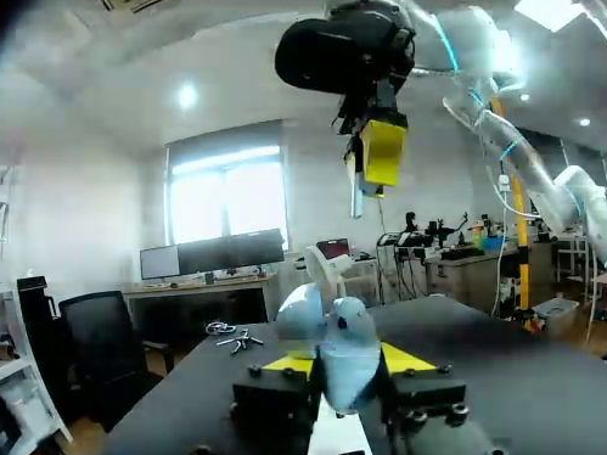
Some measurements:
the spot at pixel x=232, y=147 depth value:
2.94 meters
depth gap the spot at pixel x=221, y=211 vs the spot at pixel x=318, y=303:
2.83 meters
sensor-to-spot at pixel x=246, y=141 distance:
2.93 meters
